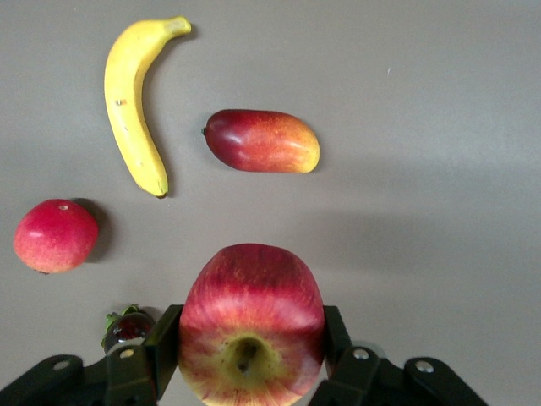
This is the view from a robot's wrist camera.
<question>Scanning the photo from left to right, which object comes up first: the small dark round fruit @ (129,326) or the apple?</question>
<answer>the small dark round fruit</answer>
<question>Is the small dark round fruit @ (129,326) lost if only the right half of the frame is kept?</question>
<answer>yes</answer>
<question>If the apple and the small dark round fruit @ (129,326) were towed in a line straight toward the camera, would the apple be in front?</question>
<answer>yes</answer>
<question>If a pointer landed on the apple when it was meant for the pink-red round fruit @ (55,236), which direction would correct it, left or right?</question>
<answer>left</answer>
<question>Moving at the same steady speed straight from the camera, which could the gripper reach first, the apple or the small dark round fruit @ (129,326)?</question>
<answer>the apple</answer>
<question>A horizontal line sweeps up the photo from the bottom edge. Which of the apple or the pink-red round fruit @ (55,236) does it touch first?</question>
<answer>the apple</answer>
